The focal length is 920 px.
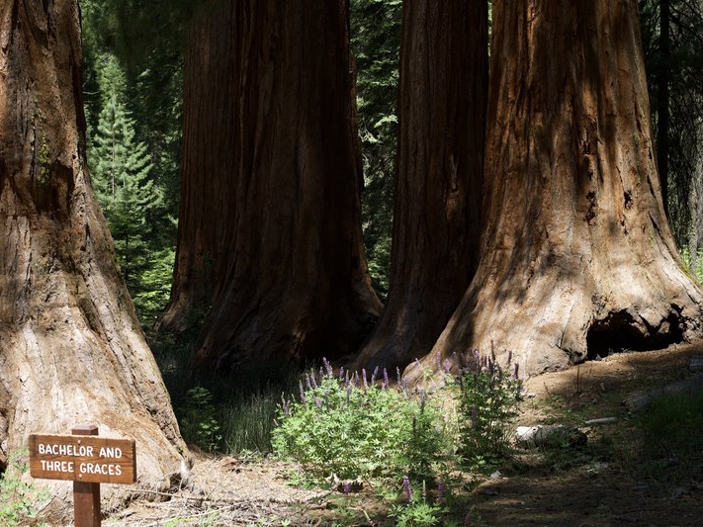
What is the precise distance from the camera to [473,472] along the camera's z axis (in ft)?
18.6

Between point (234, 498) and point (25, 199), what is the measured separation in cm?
227

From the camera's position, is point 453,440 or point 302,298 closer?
point 453,440

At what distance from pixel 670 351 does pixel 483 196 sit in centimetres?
232

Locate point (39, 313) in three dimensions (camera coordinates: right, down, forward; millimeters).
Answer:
(-1959, 316, 5712)

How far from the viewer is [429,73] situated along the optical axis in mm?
9725

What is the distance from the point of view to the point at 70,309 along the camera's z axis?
5.79 m

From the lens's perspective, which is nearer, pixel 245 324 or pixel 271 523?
pixel 271 523

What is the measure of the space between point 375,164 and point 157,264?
546 cm

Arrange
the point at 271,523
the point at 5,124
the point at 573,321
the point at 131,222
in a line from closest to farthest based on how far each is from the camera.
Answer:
the point at 271,523 < the point at 5,124 < the point at 573,321 < the point at 131,222

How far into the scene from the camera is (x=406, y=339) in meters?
9.37

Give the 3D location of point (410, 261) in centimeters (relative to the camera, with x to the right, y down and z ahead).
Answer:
(63, -2, 971)

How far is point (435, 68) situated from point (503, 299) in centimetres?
294

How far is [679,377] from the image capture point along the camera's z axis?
682 cm

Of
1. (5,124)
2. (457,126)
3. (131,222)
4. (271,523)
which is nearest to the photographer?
(271,523)

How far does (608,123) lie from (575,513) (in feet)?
14.4

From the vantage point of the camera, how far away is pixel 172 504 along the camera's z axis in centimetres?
520

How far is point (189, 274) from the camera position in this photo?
14282 millimetres

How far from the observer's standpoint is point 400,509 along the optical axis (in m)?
4.49

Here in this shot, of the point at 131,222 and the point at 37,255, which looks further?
the point at 131,222

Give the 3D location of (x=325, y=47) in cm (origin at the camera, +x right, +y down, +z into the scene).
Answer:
(-31, -257, 1092)

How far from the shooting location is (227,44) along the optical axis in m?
14.5

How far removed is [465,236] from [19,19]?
5217 mm
